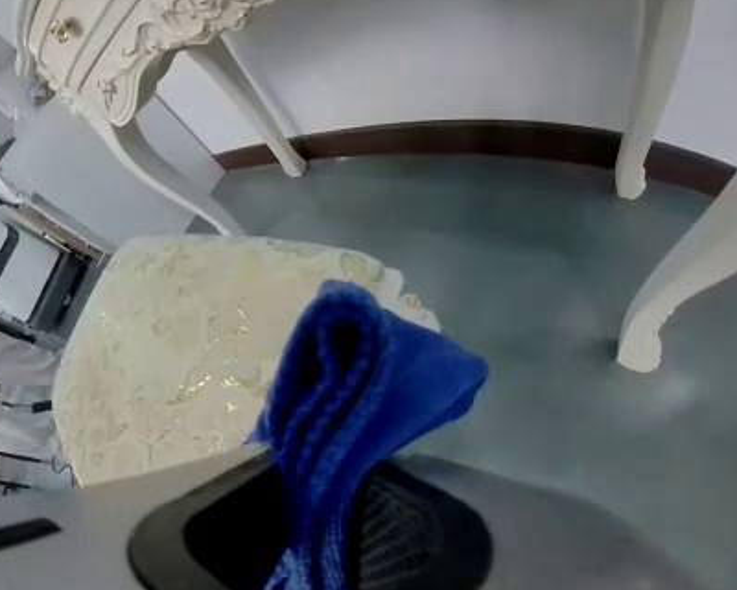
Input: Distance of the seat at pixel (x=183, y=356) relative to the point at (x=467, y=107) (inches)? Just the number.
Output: 30.1
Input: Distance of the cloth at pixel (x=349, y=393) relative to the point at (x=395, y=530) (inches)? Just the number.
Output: 1.7
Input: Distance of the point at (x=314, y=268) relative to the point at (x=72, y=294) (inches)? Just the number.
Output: 99.3
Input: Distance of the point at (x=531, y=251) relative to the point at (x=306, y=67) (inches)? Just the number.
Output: 28.2
